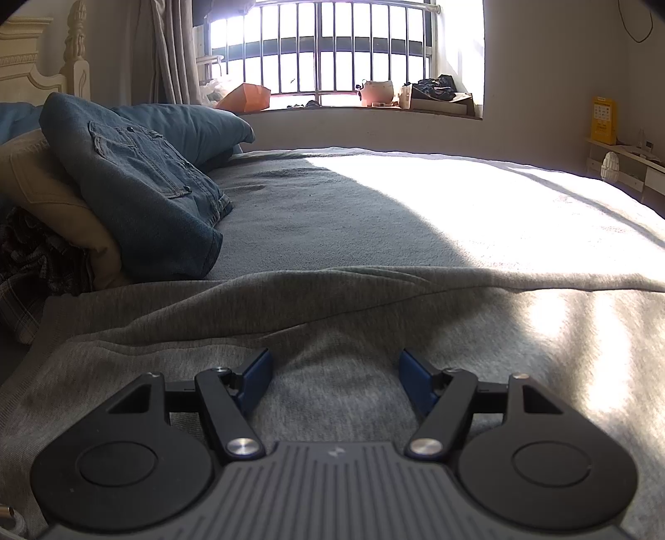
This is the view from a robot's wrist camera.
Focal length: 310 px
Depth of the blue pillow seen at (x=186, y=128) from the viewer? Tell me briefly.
Around 50.6 cm.

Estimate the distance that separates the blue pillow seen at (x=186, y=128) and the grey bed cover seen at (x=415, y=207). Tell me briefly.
Around 47.0 cm.

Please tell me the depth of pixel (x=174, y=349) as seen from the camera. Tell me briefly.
15.9 cm from the camera.

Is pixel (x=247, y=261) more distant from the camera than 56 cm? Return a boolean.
False

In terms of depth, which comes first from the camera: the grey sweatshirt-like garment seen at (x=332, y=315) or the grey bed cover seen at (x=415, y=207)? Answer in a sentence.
The grey sweatshirt-like garment is closer to the camera.

